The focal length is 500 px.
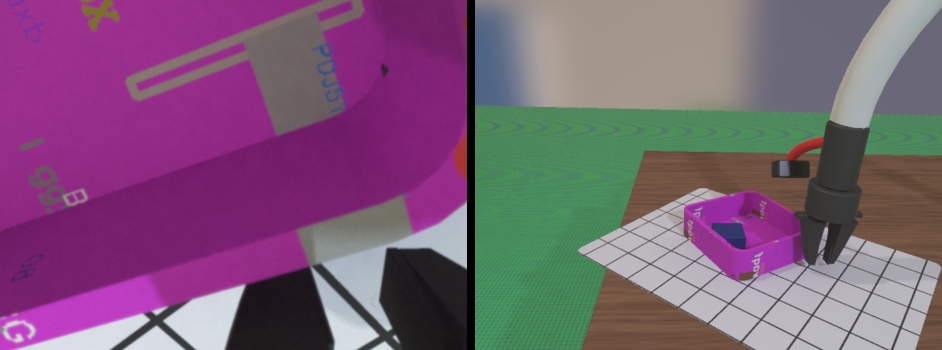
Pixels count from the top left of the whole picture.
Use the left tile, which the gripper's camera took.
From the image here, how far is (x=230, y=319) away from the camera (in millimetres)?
128

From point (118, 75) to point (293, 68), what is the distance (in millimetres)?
35

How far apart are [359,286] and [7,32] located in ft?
0.319

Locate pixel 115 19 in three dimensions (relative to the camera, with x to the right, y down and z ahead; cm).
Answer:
(-2.3, -3.0, 9.5)

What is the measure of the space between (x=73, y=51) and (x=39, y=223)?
0.039m

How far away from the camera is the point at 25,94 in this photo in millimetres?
101

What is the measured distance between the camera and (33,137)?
10.5 centimetres

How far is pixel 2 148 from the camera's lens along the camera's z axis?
106 millimetres

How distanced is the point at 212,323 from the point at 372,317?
0.132ft

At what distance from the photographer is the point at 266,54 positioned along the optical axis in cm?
9.8

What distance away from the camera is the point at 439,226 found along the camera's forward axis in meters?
0.117

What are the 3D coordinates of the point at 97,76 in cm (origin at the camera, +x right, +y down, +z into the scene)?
(-2.7, -2.0, 10.0)

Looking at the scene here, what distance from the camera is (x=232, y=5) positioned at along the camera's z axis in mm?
94

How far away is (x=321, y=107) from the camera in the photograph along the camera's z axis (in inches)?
4.02

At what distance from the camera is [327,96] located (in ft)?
0.332

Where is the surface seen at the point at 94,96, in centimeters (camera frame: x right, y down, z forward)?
(-2.9, -1.6, 10.1)
